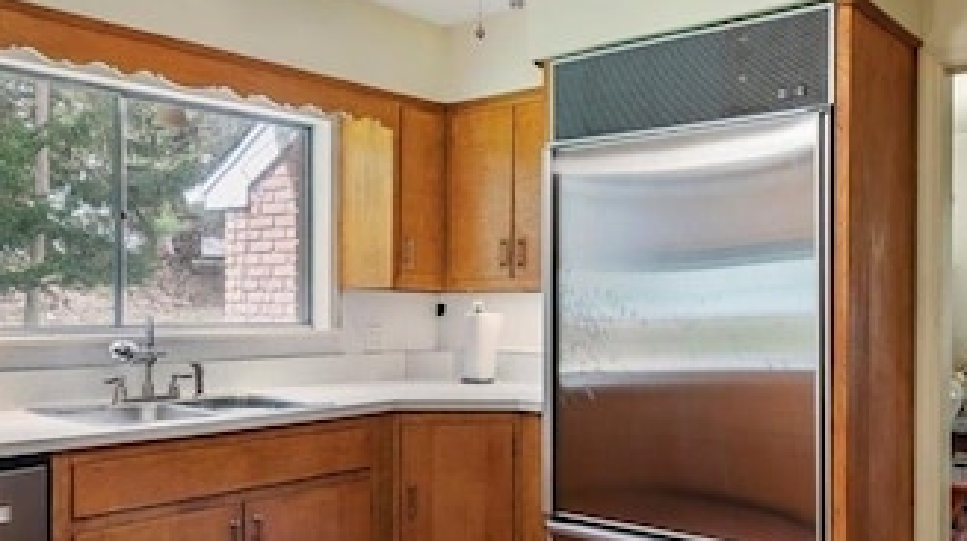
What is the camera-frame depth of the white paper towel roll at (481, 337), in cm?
374.5
